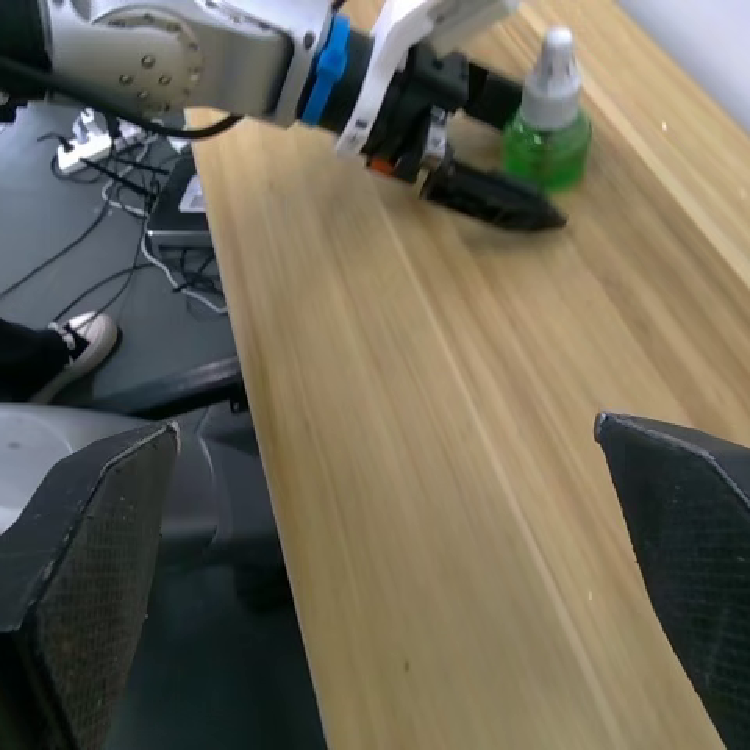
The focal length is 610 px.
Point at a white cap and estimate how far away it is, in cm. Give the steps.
Location: (550, 94)
Endpoints: (527, 76), (580, 80)
Apparent span = sqrt((580 - 527)^2 + (80 - 76)^2) = 53 px
True span ≈ 2.8 cm
Depth = focal length * true span / apparent span = 610 * 2.8 / 53 = 32.2 cm
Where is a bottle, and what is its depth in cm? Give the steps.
Location: (547, 139)
Endpoints: (524, 95), (589, 122)
Apparent span = sqrt((589 - 524)^2 + (122 - 95)^2) = 70 px
True span ≈ 4.0 cm
Depth = focal length * true span / apparent span = 610 * 4.0 / 70 = 34.9 cm
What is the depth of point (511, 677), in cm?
24.4
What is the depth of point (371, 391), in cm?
31.8
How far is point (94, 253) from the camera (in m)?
1.238
